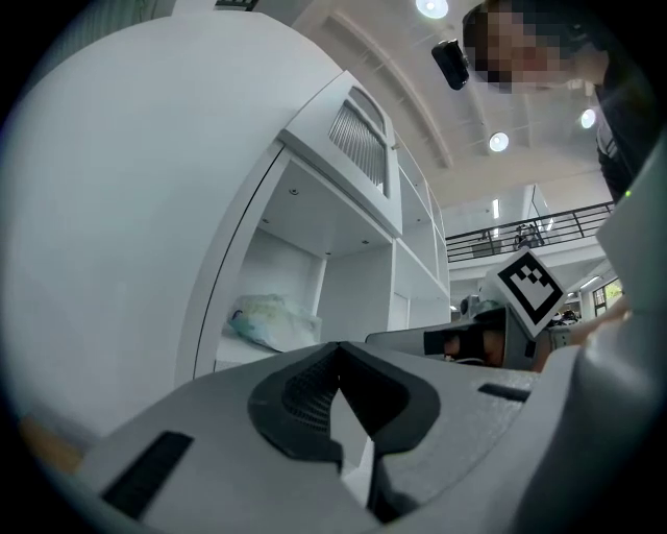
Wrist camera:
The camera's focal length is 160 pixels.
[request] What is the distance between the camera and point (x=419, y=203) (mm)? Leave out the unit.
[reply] 596
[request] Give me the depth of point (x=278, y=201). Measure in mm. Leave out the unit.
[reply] 252
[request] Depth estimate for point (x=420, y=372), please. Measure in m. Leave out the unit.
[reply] 0.061
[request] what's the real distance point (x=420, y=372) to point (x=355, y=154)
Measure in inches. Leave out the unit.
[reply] 13.1
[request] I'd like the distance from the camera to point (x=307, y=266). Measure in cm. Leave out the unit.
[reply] 45.2
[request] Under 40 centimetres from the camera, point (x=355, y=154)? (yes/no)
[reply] Yes
